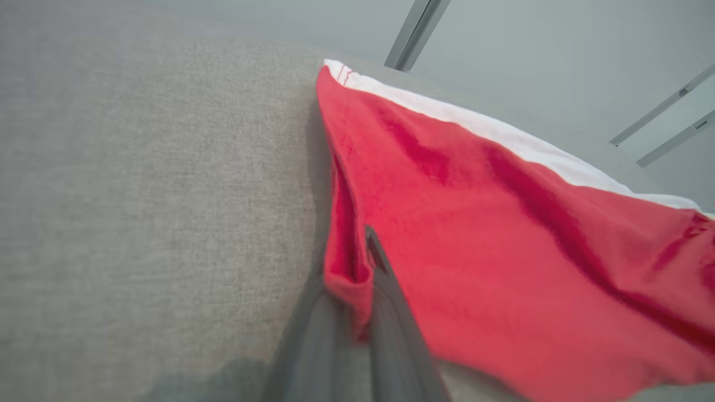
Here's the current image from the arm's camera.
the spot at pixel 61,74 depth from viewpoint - 10.5 cm.
